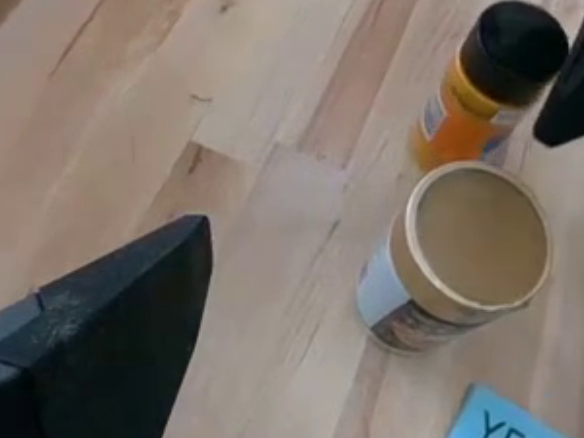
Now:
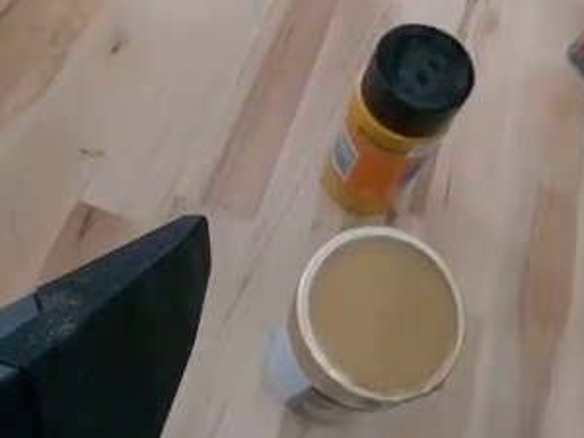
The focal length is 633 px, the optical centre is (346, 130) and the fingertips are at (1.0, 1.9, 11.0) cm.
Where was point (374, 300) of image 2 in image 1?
[472, 226]
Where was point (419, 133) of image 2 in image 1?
[509, 99]
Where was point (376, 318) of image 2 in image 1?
[474, 240]
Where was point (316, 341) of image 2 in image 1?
[421, 255]
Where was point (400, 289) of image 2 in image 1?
[495, 218]
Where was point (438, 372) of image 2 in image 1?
[529, 290]
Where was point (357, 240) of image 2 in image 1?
[457, 171]
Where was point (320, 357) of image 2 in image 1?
[426, 269]
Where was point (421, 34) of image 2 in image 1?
[519, 8]
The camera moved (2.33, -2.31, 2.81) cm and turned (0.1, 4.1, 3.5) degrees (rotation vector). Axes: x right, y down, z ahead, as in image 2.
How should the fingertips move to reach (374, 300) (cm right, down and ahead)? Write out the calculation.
Same point in image 1: (472, 226)
Lens distortion: small
Corrected for the turn = (472, 226) rotated by (-0.1, -4.1, -3.5) degrees = (431, 220)
Disparity in y = 220 − 300 = -80 px
Pixels from centre = 220 − 130 = 90 px
Depth = (focal length × move down − pixels from centre × move ahead) / disparity = (633 × (-2.31) − 90 × 2.81) / (-80) = (-1462.23 − 252.9) / (-80) = -1715.13 / (-80) = 21.4 cm
Right of the camera = (x − centre x) × depth / focal length = (374 − 346) × 21.4 / 633 = 0.9 cm
Down from the camera = (y − centre y) × depth / focal length = (300 − 130) × 21.4 / 633 = 5.7 cm
Offset = (right, down, depth) − fingertips = (0.9, 5.7, 21.4) − (1.0, 1.9, 11.0) = (-0.1, 3.8, 10.4) cm
If I closed now, would that point be between the fingertips? no
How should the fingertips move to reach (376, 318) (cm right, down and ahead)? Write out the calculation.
Same point in image 1: (474, 240)
Lens distortion: small
Corrected for the turn = (474, 240) rotated by (-0.1, -4.1, -3.5) degrees = (434, 233)
Disparity in y = 233 − 318 = -85 px
Pixels from centre = 233 − 130 = 103 px
Depth = (focal length × move down − pixels from centre × move ahead) / disparity = (633 × (-2.31) − 103 × 2.81) / (-85) = (-1462.23 − 289.43) / (-85) = -1751.66 / (-85) = 20.6 cm
Right of the camera = (x − centre x) × depth / focal length = (376 − 346) × 20.6 / 633 = 1.0 cm
Down from the camera = (y − centre y) × depth / focal length = (318 − 130) × 20.6 / 633 = 6.1 cm
Offset = (right, down, depth) − fingertips = (1.0, 6.1, 20.6) − (1.0, 1.9, 11.0) = (0.0, 4.2, 9.6) cm
If I closed now, would that point be between the fingertips? no
